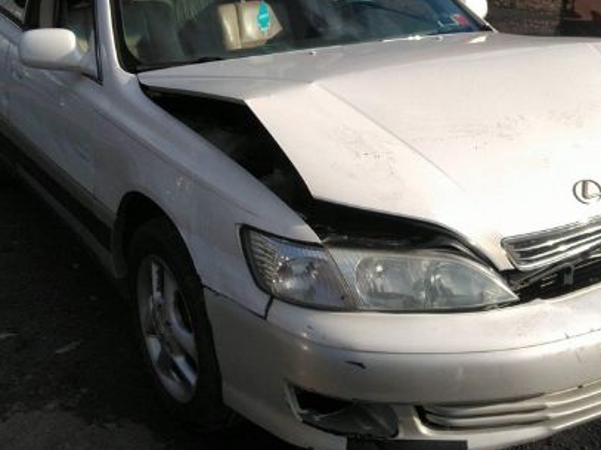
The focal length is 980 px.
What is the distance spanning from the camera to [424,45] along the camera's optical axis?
376 cm

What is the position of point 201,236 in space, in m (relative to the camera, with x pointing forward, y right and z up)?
(2.88, -0.29, -0.03)

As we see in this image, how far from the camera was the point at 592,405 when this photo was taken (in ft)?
8.67

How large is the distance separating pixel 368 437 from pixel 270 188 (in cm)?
74

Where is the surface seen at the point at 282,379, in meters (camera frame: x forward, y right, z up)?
(2.64, -0.05, -0.41)

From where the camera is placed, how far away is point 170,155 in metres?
3.07

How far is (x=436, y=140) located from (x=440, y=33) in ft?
4.45

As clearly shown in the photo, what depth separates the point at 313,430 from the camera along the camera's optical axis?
8.69ft

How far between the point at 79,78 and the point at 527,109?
5.74ft

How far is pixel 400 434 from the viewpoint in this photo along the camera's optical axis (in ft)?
8.43

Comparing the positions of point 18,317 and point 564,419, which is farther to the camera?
point 18,317

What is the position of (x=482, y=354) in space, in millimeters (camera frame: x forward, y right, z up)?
(2460, 459, -328)

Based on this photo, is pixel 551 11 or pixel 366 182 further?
pixel 551 11

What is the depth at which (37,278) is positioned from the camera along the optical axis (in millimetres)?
4604

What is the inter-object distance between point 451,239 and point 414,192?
164 millimetres

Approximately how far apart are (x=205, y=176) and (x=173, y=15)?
3.75 ft

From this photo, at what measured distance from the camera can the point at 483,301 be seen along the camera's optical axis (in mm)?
2564

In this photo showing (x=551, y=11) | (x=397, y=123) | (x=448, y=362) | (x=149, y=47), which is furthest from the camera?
(x=551, y=11)

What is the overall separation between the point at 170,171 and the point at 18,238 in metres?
2.29

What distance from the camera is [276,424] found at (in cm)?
273

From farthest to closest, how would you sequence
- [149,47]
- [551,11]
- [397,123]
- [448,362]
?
1. [551,11]
2. [149,47]
3. [397,123]
4. [448,362]

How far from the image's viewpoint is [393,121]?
2.92m

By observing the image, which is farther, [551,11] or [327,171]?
[551,11]
